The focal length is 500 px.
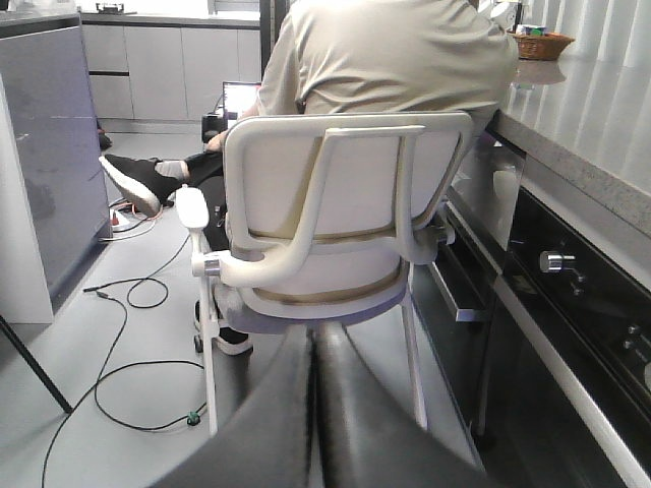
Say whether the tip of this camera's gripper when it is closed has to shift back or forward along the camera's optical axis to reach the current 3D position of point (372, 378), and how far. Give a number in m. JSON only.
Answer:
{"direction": "back", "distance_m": 0.032}

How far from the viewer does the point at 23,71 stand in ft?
4.848

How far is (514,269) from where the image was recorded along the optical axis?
2.930 ft

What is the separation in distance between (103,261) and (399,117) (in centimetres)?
164.9

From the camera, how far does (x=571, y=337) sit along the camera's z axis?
0.713 metres

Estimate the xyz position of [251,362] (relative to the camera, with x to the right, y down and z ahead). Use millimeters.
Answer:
(-183, 418, 1491)

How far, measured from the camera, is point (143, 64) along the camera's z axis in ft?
11.904

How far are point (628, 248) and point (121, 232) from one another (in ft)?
6.906

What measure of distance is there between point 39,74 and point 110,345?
867 mm

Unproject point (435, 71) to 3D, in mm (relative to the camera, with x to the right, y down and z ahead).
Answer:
(206, -253, 854)

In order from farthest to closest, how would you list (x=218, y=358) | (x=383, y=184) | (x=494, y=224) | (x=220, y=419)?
(x=218, y=358), (x=220, y=419), (x=494, y=224), (x=383, y=184)

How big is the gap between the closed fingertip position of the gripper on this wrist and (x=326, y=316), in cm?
88.6

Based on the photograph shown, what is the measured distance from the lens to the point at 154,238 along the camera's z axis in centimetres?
224.0

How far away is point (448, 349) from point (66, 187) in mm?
1381

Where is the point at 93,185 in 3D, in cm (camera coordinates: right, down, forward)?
(-88.6, -14.4, 203.2)

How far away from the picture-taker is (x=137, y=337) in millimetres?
1600

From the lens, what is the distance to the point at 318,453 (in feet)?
0.356

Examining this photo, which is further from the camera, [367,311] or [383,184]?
[367,311]

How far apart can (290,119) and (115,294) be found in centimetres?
135.1

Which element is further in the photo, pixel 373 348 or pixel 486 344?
pixel 373 348

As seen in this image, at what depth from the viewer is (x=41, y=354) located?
1.515m

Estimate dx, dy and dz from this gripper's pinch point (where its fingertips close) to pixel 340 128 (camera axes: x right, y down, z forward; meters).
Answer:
(0.038, -0.166, 0.614)

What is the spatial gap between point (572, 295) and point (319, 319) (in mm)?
460

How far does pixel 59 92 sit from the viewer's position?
172.0cm

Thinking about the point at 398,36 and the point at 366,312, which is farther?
the point at 366,312

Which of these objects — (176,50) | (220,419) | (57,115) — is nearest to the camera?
(220,419)

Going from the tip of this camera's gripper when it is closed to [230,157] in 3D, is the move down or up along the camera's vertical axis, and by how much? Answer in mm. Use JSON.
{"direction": "up", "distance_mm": 128}
